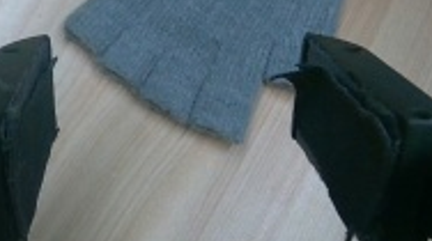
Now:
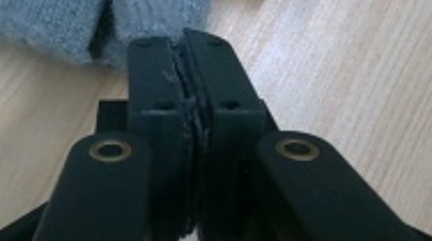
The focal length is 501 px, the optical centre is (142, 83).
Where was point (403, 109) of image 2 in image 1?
hidden
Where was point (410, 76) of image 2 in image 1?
hidden
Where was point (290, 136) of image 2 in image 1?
on the gripper
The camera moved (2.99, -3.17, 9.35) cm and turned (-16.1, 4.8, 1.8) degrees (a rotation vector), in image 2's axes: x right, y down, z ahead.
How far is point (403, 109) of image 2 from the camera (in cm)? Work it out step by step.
Same point in image 1: hidden, so can't triangulate
Estimated depth ~ 14.1 cm
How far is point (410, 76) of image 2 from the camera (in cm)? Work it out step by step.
Same point in image 1: hidden, so can't triangulate
Estimated depth ~ 14.3 cm
